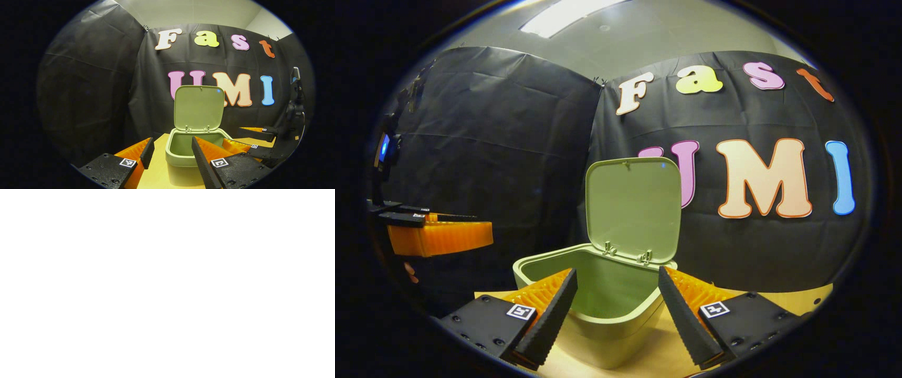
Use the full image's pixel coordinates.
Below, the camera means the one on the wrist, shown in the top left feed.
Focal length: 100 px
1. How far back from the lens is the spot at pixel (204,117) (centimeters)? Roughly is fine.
About 33 cm.
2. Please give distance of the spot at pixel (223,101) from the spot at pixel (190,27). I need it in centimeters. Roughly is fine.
About 90 cm.
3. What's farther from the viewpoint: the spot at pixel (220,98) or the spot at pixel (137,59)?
The spot at pixel (137,59).
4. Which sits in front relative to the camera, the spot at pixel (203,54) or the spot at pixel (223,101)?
The spot at pixel (223,101).
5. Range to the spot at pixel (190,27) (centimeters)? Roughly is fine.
About 72 cm.
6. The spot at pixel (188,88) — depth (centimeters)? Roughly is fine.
About 33 cm.
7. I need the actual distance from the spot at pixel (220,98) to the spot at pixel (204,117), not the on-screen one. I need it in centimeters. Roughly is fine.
About 10 cm.
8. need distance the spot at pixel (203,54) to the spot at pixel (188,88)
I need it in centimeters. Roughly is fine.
About 54 cm.
